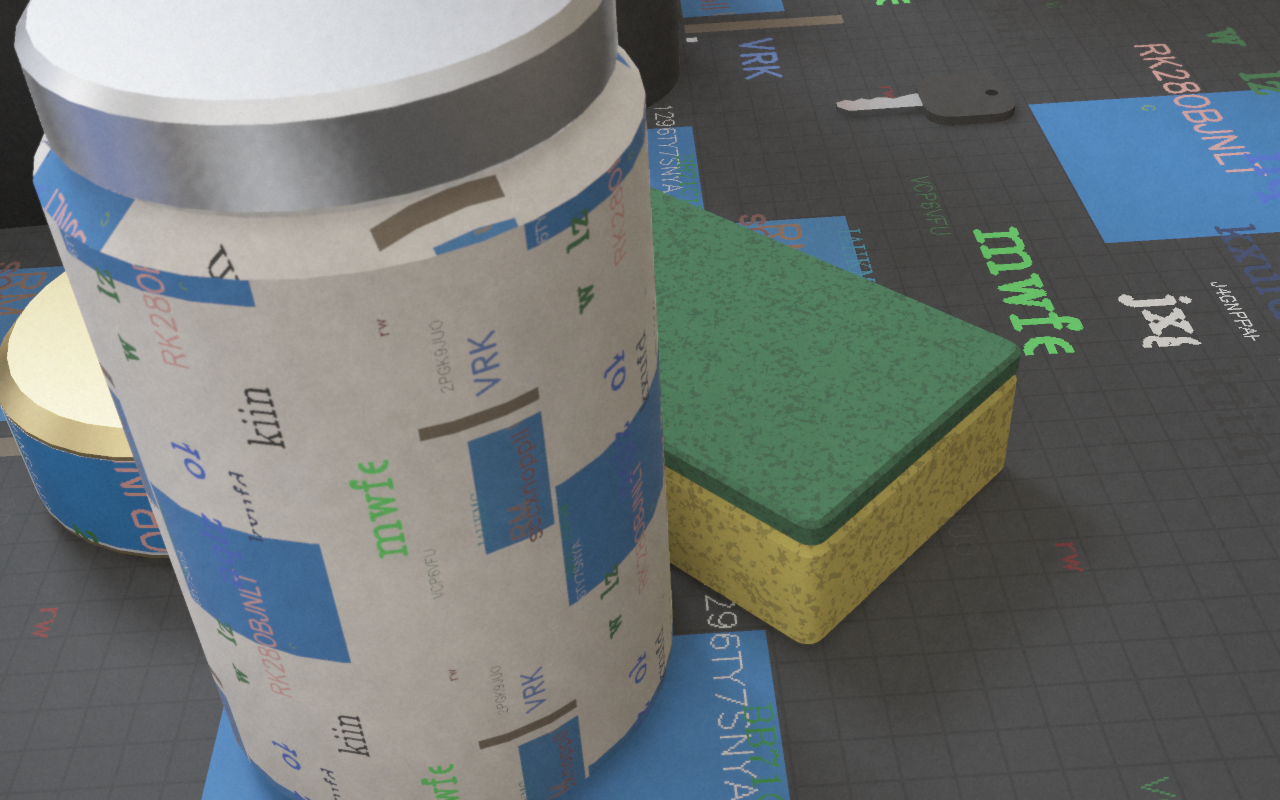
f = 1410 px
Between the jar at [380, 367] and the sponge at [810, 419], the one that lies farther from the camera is the sponge.
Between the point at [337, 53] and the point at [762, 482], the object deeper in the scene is the point at [762, 482].
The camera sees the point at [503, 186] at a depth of 169 mm.
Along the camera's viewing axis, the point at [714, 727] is 250 mm out.
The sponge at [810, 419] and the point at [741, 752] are 62 mm apart.
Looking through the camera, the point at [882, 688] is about 255 mm away.
